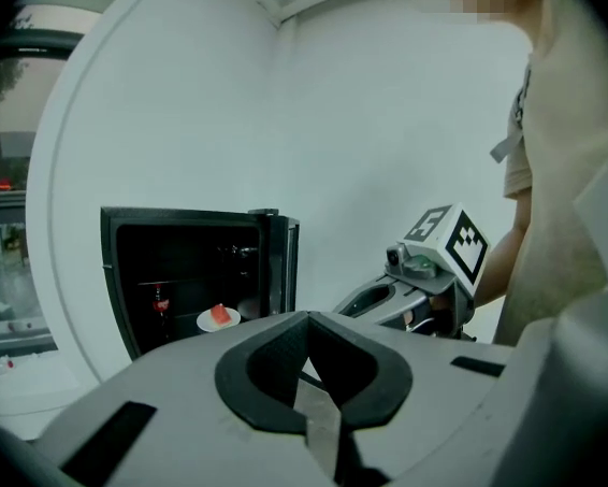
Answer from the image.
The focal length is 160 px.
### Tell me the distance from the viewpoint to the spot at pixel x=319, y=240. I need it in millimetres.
738 millimetres.

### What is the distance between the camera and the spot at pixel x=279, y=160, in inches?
32.0 inches.

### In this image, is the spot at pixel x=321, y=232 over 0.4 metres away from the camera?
Yes.

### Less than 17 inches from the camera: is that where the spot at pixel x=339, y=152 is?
No.

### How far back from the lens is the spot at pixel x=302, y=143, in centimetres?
73.4 centimetres.

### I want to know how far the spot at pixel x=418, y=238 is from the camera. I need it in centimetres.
15.0 centimetres.

